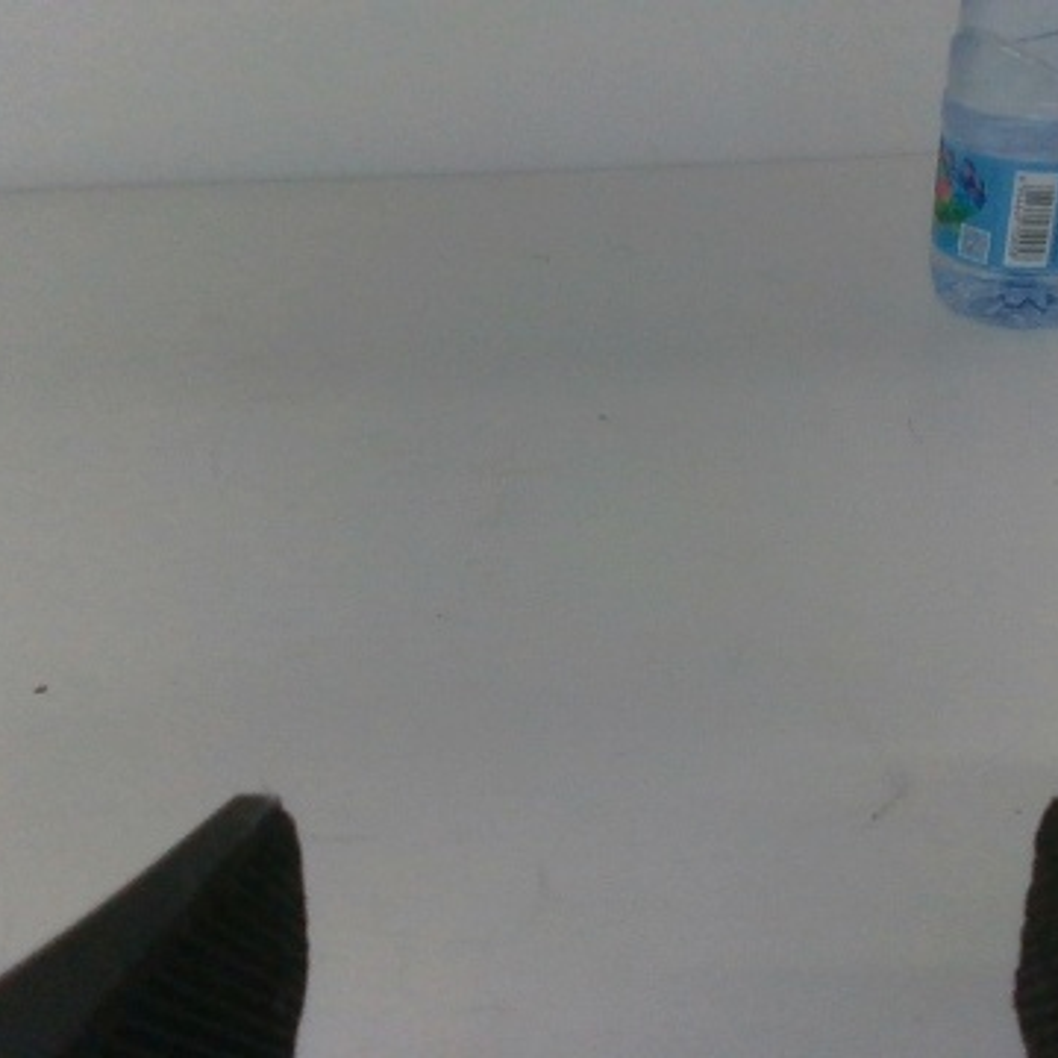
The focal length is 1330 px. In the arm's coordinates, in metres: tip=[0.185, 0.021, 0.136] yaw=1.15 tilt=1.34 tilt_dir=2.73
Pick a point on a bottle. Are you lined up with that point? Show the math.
Bottle: pixel (1050, 57)
Spot straight below the gripper: below the image
Gap right in the image ≈ 0.135 m
Gap up in the image ≈ 0.353 m
Image right, in the arm's axes = (cos(yaw), sin(yaw)) = (cos(1.15), sin(1.15)) = (0.408, 0.913)
Image up, in the arm's axes = (-sin(yaw), cos(yaw)) = (-0.913, 0.408)
Move = gap right × image right + gap up × image up = 0.135 × (0.408, 0.913) + 0.353 × (-0.913, 0.408) = (-0.267, 0.267) m
New position = tip + move = (0.185, 0.021) + (-0.267, 0.267) = (-0.082, 0.288) m
Distance to move = √((-0.267)² + 0.267²) = 0.378 m
Lined up (within 0.02 m)? 0.378 ≥ 0.02, so no
